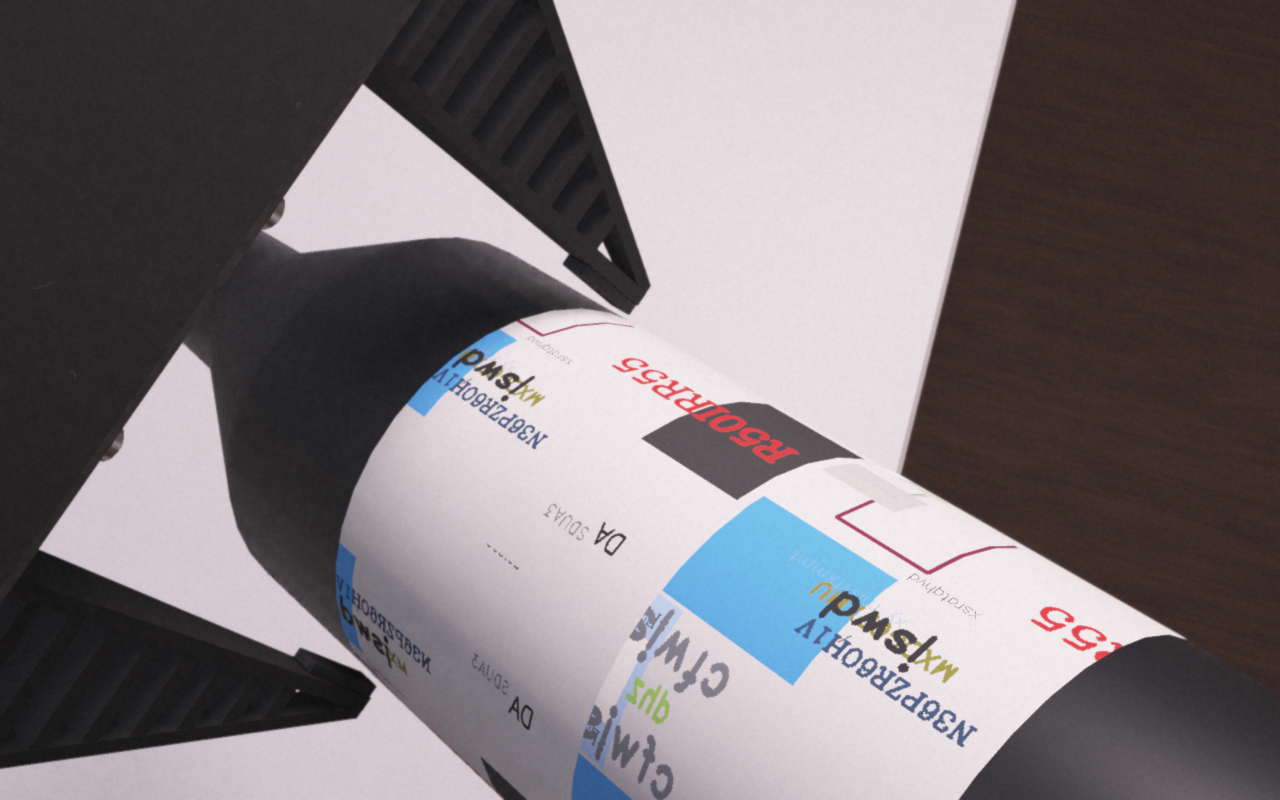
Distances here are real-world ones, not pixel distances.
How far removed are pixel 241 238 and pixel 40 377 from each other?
0.027 meters

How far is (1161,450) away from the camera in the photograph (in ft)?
4.611

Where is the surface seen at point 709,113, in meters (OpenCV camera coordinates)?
(0.028, -0.114, 0.616)

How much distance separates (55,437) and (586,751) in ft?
0.259

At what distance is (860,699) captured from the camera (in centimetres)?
18.4

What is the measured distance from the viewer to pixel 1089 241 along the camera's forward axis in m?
1.482

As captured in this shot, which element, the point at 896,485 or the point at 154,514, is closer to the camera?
the point at 896,485

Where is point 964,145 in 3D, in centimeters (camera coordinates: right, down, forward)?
(12.8, -10.1, 61.2)

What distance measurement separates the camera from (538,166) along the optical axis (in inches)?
9.51

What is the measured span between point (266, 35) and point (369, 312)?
92 millimetres

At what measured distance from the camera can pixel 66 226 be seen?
166 mm

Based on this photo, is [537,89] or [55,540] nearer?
[537,89]

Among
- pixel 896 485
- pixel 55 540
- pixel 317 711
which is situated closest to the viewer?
pixel 896 485

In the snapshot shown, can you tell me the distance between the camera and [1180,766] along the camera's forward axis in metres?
0.169

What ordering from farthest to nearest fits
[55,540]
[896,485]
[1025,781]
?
[55,540], [896,485], [1025,781]

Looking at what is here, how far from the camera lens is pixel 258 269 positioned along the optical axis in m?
0.310

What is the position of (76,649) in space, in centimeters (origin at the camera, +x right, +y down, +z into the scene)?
(-7.9, 3.5, 21.8)

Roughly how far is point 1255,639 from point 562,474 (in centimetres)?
126.2

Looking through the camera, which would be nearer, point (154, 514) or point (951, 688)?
point (951, 688)

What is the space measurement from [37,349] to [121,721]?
8.1 centimetres

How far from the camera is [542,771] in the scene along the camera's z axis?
8.44 inches

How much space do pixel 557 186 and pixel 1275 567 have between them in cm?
127.8

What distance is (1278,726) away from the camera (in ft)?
0.578
